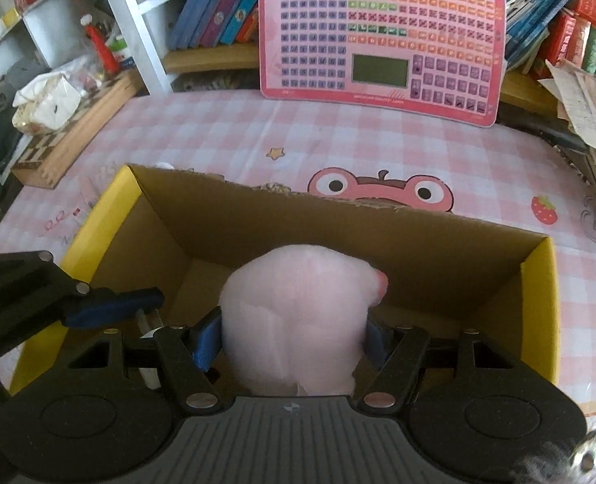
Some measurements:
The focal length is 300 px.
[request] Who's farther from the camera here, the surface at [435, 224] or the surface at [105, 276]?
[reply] The surface at [105, 276].
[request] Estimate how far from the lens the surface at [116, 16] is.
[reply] 31 centimeters.
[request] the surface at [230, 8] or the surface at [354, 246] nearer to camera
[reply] The surface at [354, 246].
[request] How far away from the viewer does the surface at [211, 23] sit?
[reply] 39 centimeters.
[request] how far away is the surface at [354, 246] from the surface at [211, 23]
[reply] 47 centimeters.
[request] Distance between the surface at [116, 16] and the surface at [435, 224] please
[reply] 52 centimeters.
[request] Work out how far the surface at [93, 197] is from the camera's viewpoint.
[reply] 32 centimeters.
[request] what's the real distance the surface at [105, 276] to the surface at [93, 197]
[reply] 24 centimeters.
